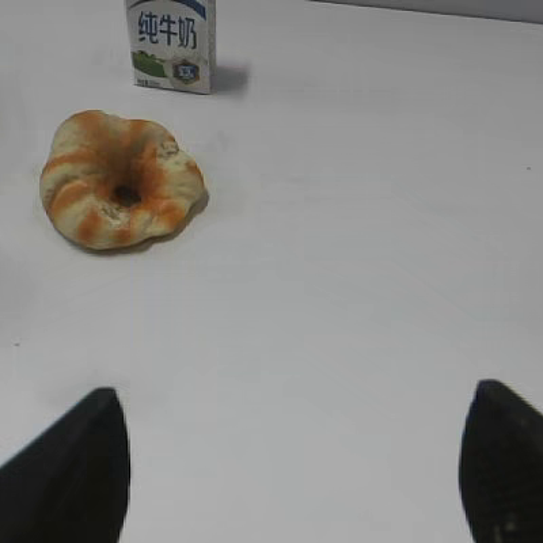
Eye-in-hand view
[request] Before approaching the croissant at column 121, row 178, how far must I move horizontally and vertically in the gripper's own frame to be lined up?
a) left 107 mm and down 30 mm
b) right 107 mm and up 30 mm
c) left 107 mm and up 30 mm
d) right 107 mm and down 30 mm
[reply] a) left 107 mm and down 30 mm
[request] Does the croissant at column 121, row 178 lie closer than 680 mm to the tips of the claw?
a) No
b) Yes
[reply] b) Yes
